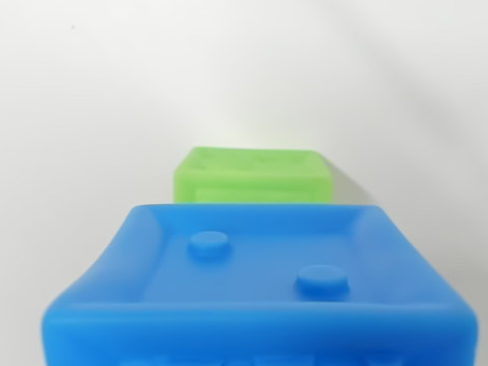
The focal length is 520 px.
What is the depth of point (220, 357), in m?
0.069
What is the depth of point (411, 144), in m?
0.222
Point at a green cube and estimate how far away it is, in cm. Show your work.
Location: (213, 173)
Edges: (174, 175), (330, 175)
Apparent span = 330 - 174 = 156 px
True span ≈ 5.3 cm
Distance = focal length · true span / apparent span = 520 · 5.3 / 156 = 17.7 cm
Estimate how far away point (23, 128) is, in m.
0.220
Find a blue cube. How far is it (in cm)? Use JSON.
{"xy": [245, 330], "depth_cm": 6.8}
